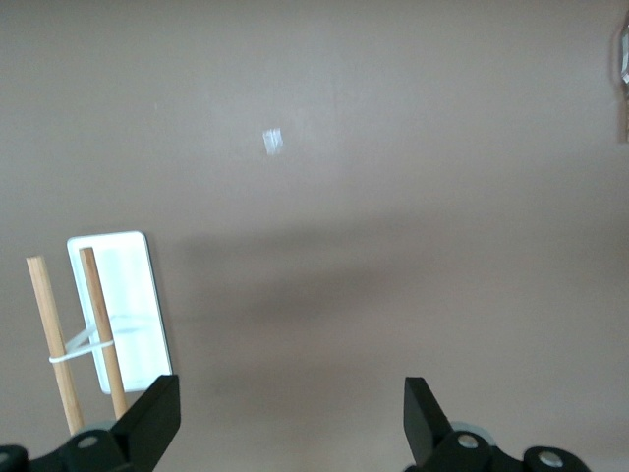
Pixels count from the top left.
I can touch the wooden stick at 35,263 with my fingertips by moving two hundred ninety-two millimetres left, seventeen millimetres up and two hundred forty-two millimetres forward.
